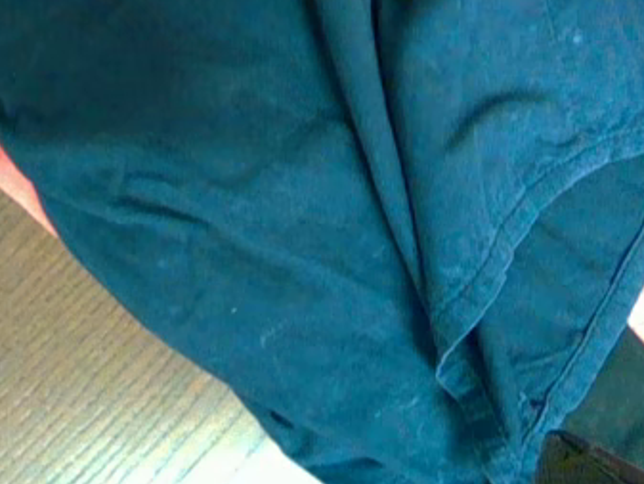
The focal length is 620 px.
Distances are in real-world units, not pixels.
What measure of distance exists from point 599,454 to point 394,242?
151mm

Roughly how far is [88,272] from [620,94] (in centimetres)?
22.5

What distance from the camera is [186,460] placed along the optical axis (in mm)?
247

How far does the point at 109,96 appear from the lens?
21.1cm

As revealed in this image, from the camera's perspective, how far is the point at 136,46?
0.706ft

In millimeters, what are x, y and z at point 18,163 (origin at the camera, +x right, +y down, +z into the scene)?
(-108, -28, 207)

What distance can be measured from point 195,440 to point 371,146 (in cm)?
13.6

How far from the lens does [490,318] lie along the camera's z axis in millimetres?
231

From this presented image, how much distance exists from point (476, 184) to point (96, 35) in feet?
0.476

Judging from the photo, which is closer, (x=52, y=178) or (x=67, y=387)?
(x=52, y=178)

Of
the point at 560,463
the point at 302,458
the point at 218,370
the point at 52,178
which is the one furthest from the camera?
the point at 302,458

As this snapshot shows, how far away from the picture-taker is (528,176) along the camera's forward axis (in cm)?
25.3

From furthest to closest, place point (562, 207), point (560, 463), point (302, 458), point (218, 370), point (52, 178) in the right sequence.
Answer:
point (562, 207) > point (302, 458) > point (218, 370) > point (52, 178) > point (560, 463)

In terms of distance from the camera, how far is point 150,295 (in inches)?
8.53

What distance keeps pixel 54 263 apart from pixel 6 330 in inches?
1.29

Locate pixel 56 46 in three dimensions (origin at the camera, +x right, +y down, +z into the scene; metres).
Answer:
(-0.094, -0.070, 0.210)

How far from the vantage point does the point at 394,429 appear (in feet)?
0.794

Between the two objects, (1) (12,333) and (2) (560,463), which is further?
(1) (12,333)

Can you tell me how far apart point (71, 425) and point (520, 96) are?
0.217 metres

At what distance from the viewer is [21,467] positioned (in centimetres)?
23.0

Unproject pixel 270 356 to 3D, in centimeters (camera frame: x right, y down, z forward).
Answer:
(-2.0, 4.2, 22.8)

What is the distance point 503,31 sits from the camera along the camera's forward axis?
247mm

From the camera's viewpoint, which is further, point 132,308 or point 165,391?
point 165,391
